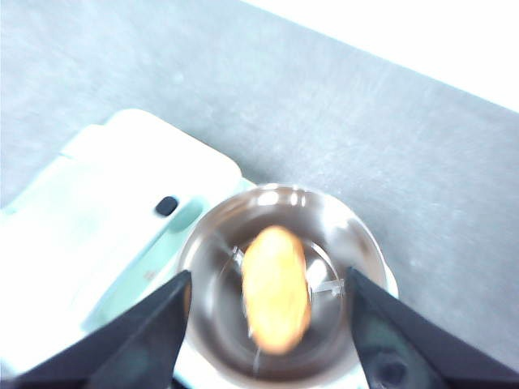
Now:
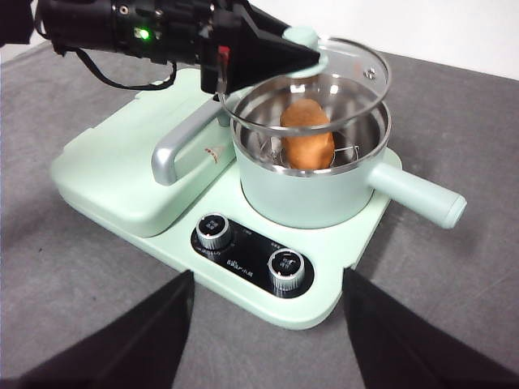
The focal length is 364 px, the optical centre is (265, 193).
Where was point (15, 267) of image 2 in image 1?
out of view
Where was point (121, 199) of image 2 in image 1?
[31, 357]
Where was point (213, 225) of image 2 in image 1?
out of view
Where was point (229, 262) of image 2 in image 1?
out of view
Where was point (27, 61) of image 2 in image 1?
out of view
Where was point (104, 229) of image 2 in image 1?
hidden
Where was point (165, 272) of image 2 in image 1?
out of view
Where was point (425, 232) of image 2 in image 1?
hidden
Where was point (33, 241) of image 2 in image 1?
out of view
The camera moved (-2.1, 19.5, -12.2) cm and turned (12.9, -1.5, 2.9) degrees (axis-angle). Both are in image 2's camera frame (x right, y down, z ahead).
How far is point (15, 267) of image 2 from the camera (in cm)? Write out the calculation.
Match in image 1: out of view, so can't triangulate
Depth ≈ 43.7 cm
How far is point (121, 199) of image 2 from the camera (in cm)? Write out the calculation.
Match in image 1: (31, 357)
Lens distortion: small
Without the rotation = (31, 357) rotated by (-12.9, 1.5, -2.9) degrees = (23, 478)
Disparity in y = 478 − 199 = 279 px
Pixels from centre = 478 − 193 = 285 px
Depth = (focal length × move down − pixels from centre × move ahead) ÷ disparity = (364 × 19.5 − 285 × (-12.2)) ÷ 279 = (7098 − (-3477)) ÷ 279 = 10575 ÷ 279 = 37.9 cm
